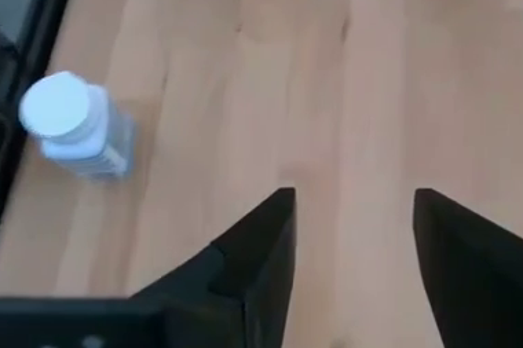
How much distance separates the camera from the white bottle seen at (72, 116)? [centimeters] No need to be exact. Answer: 26 cm
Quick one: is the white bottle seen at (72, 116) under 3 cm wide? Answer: no
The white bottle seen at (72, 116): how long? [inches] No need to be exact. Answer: 3 in
